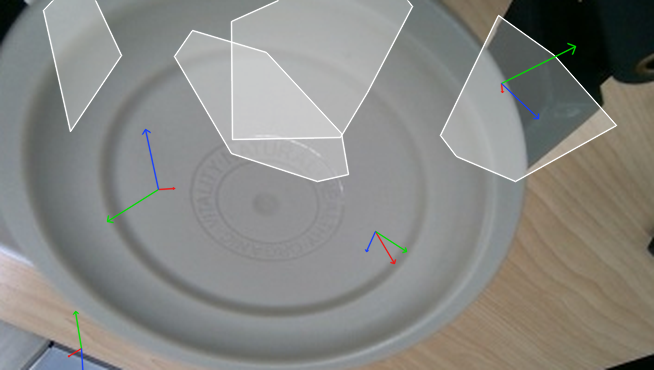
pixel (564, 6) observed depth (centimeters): 6.9
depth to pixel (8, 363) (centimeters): 170.3
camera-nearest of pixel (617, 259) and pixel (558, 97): pixel (558, 97)
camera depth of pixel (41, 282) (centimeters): 31.2
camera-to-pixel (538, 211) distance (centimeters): 24.9
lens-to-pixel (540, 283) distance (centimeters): 29.1
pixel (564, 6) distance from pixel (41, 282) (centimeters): 37.7
